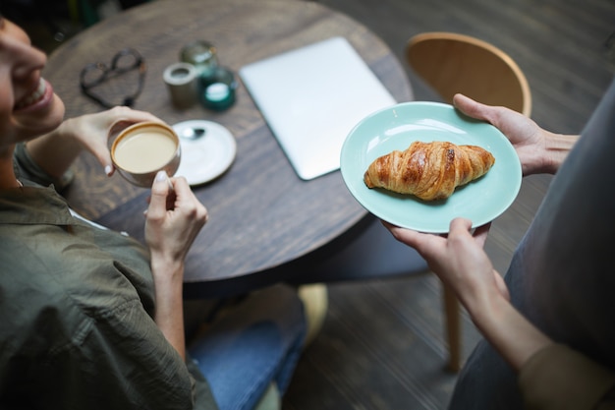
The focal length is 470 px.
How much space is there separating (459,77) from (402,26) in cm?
164

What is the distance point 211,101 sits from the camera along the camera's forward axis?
125 cm

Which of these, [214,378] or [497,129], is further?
[214,378]

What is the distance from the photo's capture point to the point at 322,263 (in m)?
1.27

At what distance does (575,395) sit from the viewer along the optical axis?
54cm

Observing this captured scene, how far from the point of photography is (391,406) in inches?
57.2

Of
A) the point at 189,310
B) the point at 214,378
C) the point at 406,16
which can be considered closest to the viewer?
the point at 214,378

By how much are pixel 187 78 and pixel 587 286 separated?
41.1 inches

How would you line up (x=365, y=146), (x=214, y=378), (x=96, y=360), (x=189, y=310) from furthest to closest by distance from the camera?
(x=189, y=310), (x=214, y=378), (x=365, y=146), (x=96, y=360)

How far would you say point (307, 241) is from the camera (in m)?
1.02

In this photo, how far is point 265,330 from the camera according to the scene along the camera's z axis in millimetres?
1166

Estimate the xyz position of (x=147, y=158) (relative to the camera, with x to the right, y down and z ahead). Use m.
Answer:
(-0.33, -0.09, 0.95)

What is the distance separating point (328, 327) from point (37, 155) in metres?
1.11

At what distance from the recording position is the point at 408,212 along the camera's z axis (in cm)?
82

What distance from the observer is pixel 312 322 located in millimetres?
1533

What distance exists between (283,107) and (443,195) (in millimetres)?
550

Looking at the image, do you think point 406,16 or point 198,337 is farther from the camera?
point 406,16

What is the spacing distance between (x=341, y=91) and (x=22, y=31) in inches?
28.4

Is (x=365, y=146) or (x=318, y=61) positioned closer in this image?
(x=365, y=146)

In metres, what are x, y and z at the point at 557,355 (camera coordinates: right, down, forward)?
(0.31, 0.18, 0.57)

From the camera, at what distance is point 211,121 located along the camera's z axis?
49.1 inches

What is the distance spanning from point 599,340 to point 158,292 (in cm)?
74

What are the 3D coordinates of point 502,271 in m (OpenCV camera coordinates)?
(0.34, 0.12, 0.82)
